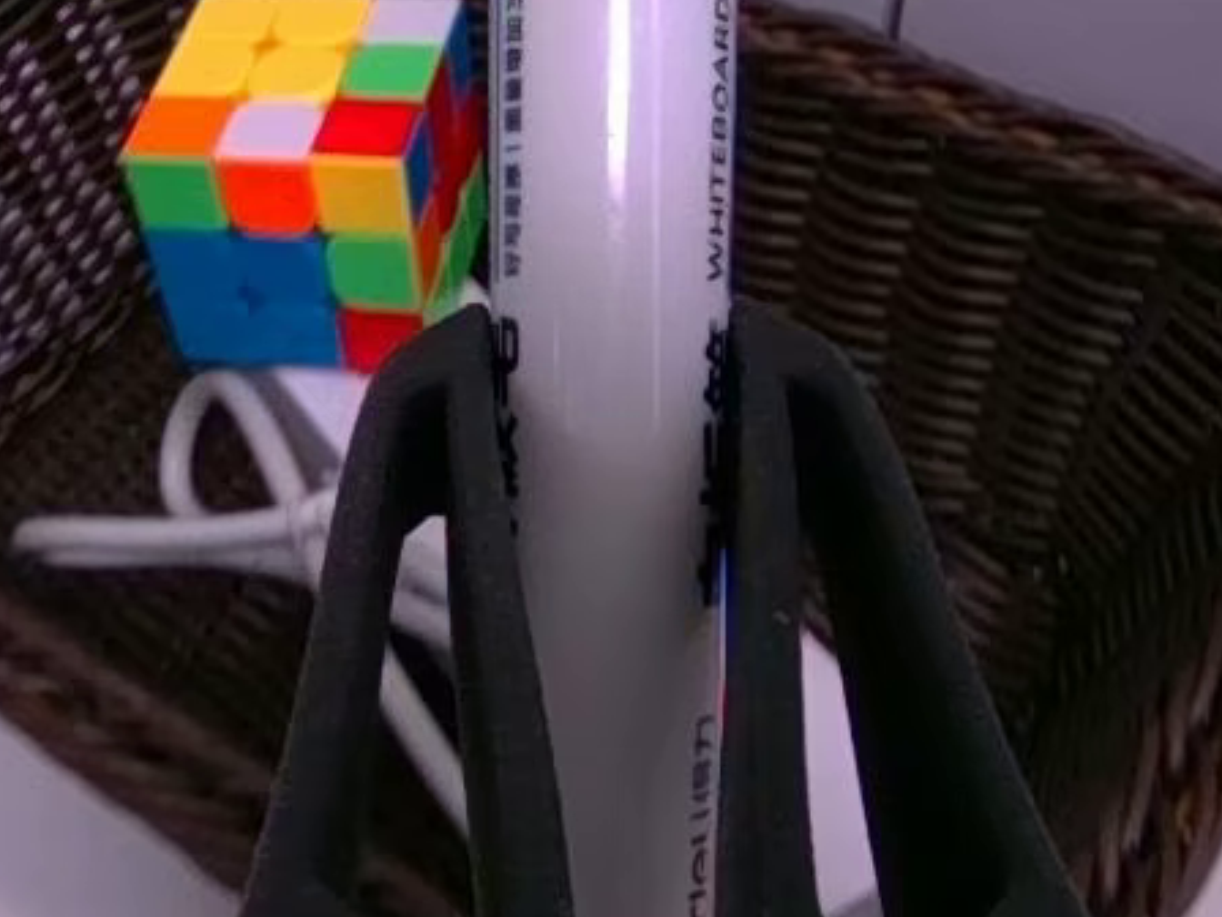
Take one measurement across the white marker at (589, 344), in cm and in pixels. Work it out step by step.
Actual size ≈ 1.4 cm
Opposite edges: (513, 344), (718, 345)
Size in pixels = √((718 − 513)² + (345 − 344)²) = 205 px
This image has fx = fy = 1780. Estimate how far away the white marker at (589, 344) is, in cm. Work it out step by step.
Depth = focal length × actual size / size in pixels = 1780 × 1.4 / 205 = 12.2 cm
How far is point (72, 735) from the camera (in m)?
0.267
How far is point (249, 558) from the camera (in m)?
0.338
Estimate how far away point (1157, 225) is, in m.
0.310
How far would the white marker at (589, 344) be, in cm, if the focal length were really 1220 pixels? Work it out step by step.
Depth = focal length × actual size / size in pixels = 1220 × 1.4 / 205 = 8.3 cm
